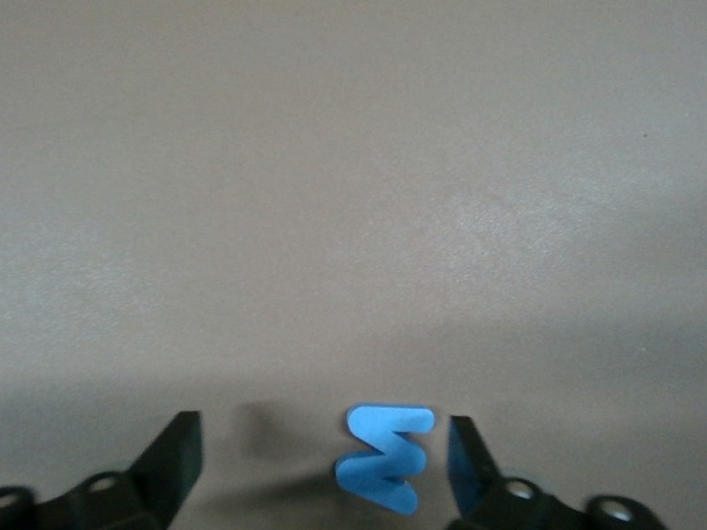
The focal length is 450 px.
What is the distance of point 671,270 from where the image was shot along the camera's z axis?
18.5cm

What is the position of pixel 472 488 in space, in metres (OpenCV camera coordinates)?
(0.032, 0.060, 0.120)

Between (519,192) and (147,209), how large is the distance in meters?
0.15

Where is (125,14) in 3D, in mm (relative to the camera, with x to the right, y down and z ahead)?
(-94, -103, 185)

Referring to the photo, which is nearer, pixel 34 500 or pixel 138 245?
pixel 34 500

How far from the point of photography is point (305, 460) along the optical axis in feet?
0.55

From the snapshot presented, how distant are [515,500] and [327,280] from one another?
10.0cm

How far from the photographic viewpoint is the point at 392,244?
0.18 m

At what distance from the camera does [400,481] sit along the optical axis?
6.45 inches

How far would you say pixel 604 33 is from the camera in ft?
0.65

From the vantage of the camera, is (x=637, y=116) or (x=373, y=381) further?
(x=637, y=116)

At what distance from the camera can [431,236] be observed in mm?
181

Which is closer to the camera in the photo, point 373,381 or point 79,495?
point 79,495

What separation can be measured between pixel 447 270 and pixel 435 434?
2.50 inches

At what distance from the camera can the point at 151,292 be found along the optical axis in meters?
0.17

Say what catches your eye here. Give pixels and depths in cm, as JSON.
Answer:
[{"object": "blue letter", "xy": [384, 457], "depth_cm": 16.2}]

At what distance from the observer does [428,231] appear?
0.18 meters

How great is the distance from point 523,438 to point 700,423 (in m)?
0.07
